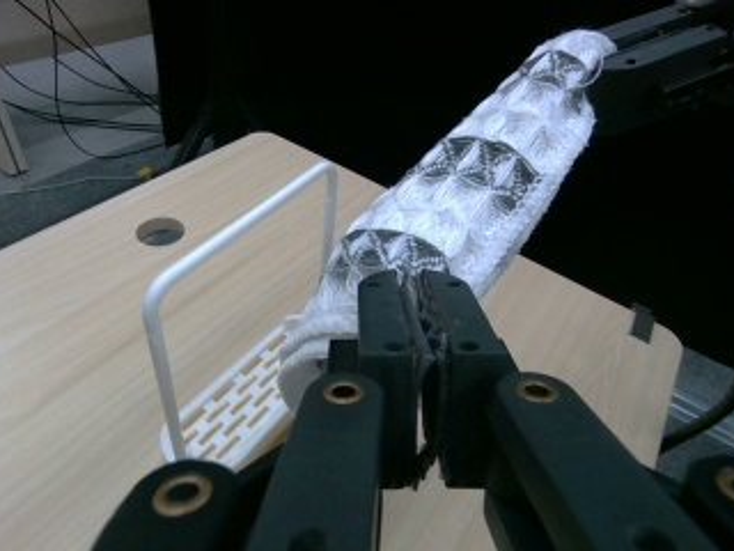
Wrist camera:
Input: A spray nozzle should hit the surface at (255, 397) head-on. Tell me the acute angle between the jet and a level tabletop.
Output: Roughly 89 deg
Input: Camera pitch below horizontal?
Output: Roughly 43 deg
